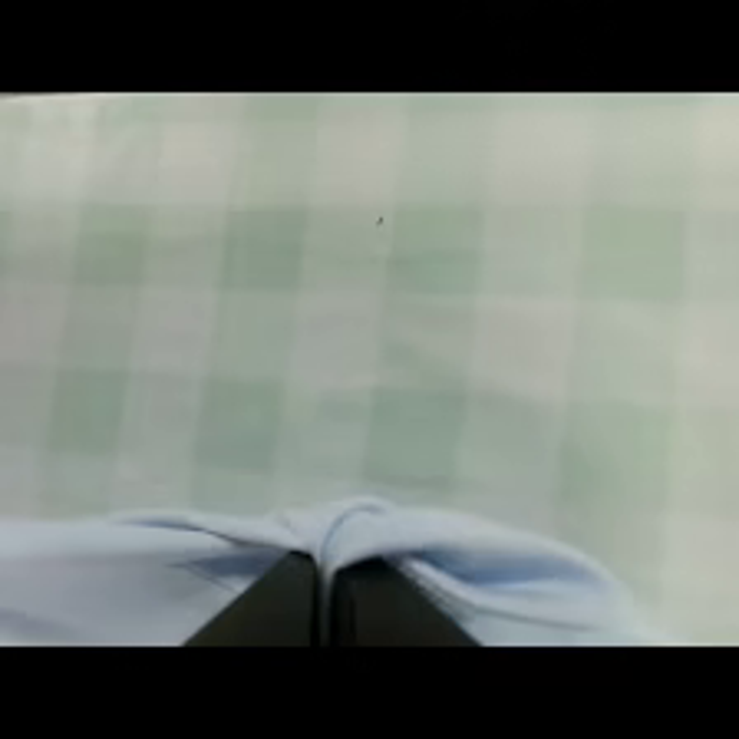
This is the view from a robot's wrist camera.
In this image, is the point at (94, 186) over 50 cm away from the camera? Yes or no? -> No.
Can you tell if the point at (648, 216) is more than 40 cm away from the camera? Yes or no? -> No.
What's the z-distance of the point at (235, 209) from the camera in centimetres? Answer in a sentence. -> The distance between the lens and the point at (235, 209) is 33.4 cm.
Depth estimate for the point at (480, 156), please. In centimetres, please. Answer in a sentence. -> The depth of the point at (480, 156) is 30.7 cm.
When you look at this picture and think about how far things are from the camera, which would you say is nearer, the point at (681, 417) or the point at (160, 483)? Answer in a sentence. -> The nearer to the camera, of the point at (681, 417) and the point at (160, 483), is the point at (681, 417).
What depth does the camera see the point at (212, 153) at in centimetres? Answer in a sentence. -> The camera is separated from the point at (212, 153) by 34.1 cm.
